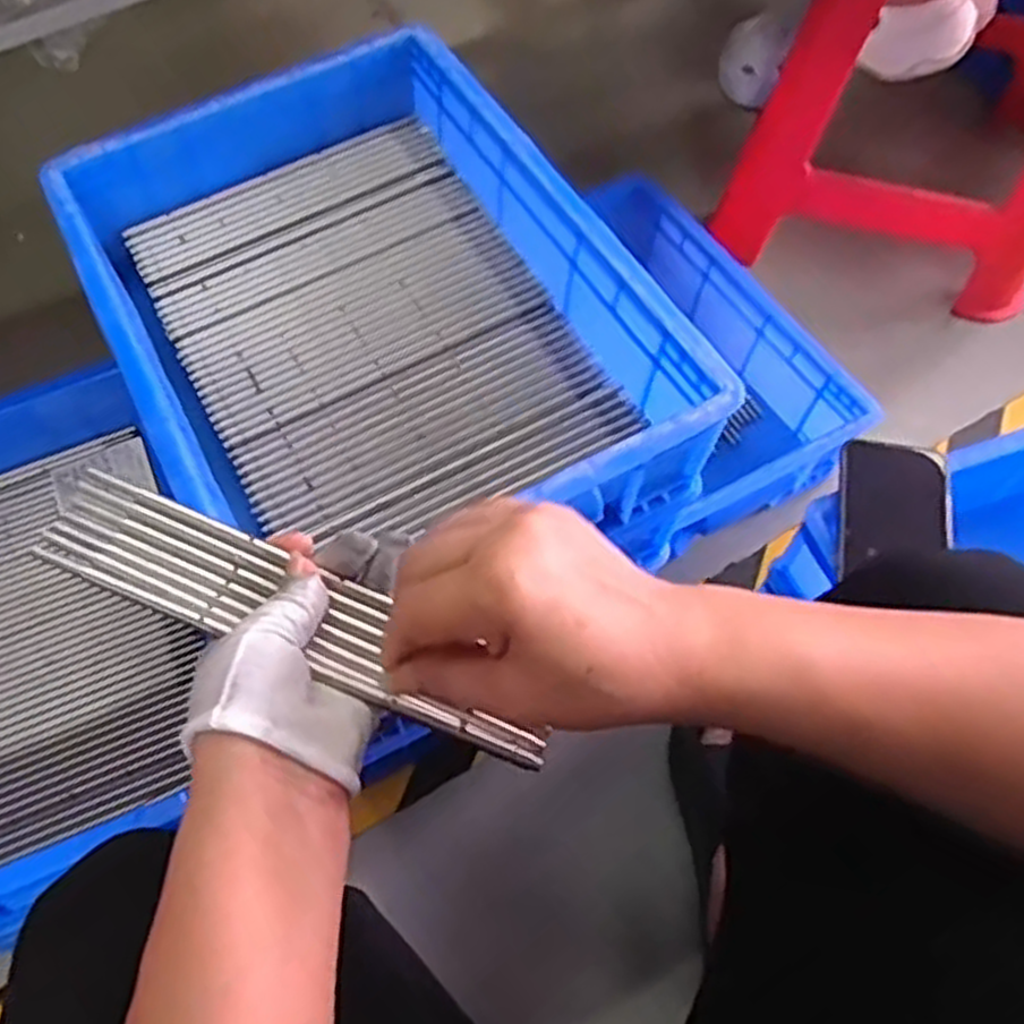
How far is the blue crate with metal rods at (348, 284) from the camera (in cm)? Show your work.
Edges: (118, 367), (731, 367)
Actual span: about 41.6 cm
Apparent span = 731 - 118 = 613 px
Focal length: about 880 px
Depth = focal length * actual span / apparent span = 880 * 41.6 / 613 = 59.7 cm
